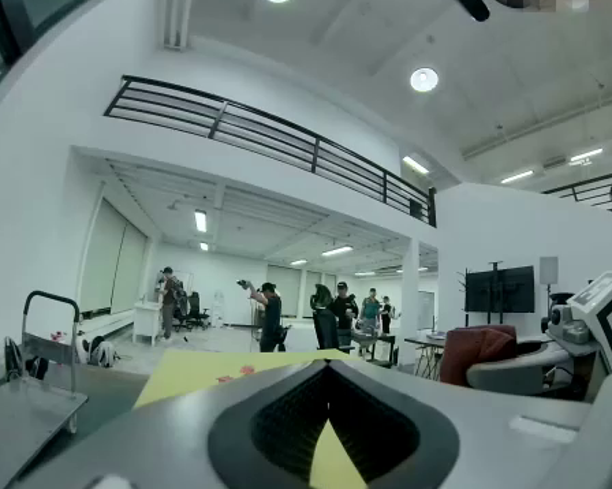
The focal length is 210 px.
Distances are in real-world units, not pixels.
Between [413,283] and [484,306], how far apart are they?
1368 millimetres

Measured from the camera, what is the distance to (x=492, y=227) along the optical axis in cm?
302.3

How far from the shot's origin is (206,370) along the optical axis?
2.430ft

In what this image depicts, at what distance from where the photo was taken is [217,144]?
2410mm

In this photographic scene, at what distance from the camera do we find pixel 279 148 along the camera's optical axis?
9.960 ft

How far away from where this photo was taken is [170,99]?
92.72 inches

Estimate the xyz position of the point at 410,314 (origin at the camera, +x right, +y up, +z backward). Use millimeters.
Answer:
(2011, -1354, -3536)

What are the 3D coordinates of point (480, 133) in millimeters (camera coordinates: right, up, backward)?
(4992, 3419, -4489)

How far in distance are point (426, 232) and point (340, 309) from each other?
2490 millimetres

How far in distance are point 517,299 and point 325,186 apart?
11.340ft

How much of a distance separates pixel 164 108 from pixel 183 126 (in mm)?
424

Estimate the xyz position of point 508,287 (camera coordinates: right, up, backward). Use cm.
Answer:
(317.5, -63.0, -232.2)

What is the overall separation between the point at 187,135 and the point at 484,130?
23.402 ft

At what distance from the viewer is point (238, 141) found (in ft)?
9.10

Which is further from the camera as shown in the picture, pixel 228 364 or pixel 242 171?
pixel 242 171

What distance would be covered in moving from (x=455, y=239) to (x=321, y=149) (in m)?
3.24

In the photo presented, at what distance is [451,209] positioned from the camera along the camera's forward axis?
3.94 m

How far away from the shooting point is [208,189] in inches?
125.58

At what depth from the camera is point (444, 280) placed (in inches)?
144.41
